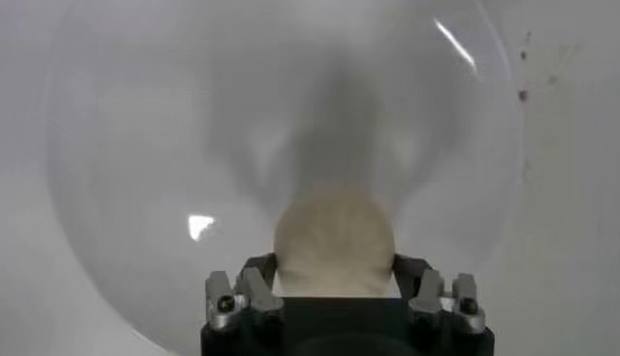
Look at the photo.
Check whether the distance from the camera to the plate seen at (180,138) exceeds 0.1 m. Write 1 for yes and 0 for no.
1

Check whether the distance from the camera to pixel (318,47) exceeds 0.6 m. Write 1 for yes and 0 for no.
0

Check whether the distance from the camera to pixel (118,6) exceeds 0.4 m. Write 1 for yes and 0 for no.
0

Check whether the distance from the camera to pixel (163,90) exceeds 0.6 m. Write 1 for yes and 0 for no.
0

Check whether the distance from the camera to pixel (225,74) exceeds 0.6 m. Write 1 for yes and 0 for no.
0

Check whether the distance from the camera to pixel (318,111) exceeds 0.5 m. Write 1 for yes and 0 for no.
0

